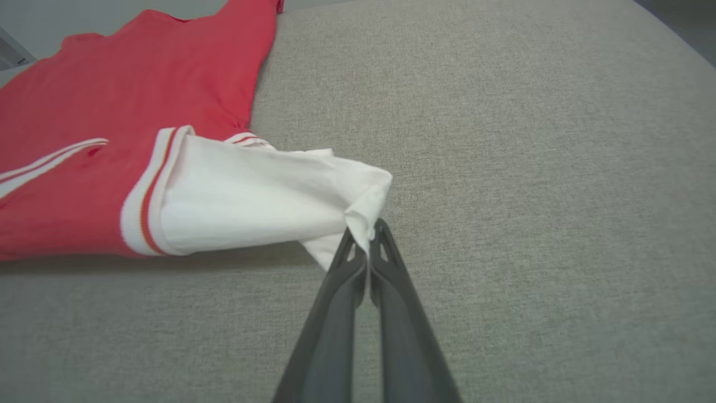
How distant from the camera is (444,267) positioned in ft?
0.460

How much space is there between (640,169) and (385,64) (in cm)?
18.6

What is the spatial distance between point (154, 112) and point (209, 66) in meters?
0.060

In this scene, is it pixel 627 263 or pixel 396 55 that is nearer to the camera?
pixel 627 263

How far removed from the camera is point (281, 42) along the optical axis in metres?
0.257

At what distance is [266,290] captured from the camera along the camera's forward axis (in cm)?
14.2

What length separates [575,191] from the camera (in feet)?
0.508

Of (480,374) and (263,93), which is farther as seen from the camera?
(263,93)

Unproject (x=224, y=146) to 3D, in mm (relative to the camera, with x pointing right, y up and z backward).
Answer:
(-57, 23, -118)

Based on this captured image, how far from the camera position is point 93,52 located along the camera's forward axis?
10.05 inches

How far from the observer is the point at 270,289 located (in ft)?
0.467

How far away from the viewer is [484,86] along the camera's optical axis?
200 millimetres

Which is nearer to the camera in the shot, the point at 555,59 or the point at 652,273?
the point at 652,273

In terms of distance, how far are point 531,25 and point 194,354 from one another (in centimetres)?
35.1

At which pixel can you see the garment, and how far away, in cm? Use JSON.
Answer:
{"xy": [112, 101], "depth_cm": 21.2}

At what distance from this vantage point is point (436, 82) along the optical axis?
206 millimetres

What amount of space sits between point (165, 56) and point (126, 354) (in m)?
0.239

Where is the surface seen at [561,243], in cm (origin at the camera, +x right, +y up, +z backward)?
(10.8, -2.3, -14.2)
